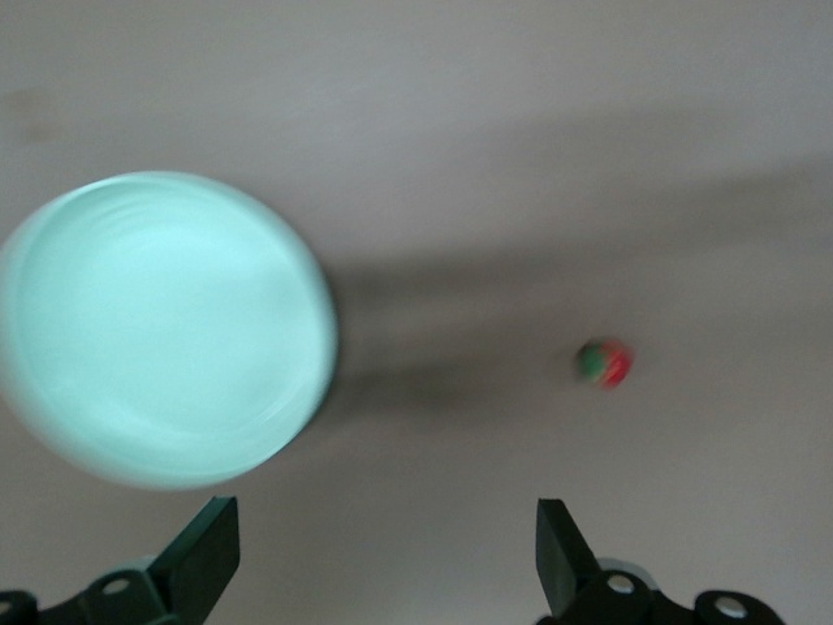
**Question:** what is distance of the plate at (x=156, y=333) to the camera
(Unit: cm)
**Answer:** Somewhere near 33.3 cm.

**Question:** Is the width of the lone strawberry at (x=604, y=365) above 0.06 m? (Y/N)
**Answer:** N.

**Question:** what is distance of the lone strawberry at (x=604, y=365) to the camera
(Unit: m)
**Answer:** The camera is 0.356 m from the lone strawberry at (x=604, y=365).

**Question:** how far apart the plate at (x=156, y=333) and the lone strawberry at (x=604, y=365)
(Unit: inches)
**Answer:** The distance is about 12.1 in.

